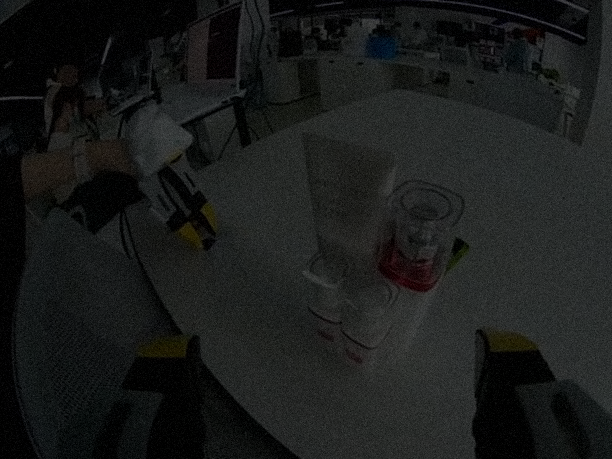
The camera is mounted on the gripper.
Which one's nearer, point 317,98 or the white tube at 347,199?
the white tube at 347,199
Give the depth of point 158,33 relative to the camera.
302.5 centimetres
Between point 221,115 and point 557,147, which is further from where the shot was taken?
point 221,115
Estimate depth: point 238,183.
48.2 centimetres
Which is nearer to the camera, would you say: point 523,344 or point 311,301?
point 523,344
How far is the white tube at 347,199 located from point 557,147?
89.7 centimetres
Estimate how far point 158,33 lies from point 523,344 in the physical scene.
528.6 centimetres
